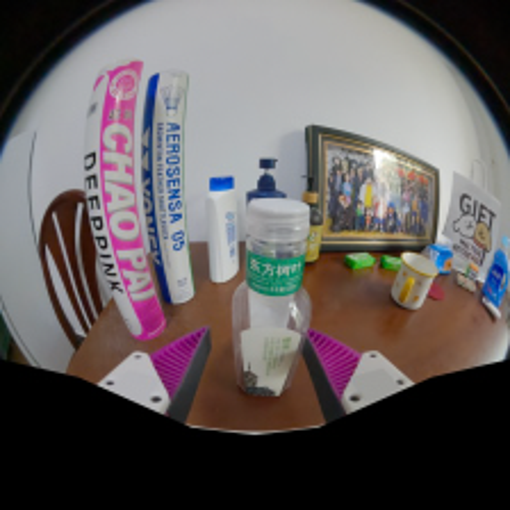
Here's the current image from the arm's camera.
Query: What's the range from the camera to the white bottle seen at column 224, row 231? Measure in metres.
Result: About 0.350 m from the camera.
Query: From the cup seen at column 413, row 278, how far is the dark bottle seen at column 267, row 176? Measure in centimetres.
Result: About 33.8 cm apart.
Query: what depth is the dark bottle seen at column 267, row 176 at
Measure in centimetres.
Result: Around 36.9 cm.
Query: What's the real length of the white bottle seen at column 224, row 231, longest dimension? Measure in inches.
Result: Maybe 7.6 in.
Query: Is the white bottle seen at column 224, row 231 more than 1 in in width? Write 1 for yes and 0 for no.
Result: 1
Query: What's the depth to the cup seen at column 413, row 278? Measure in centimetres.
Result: About 26.7 cm.
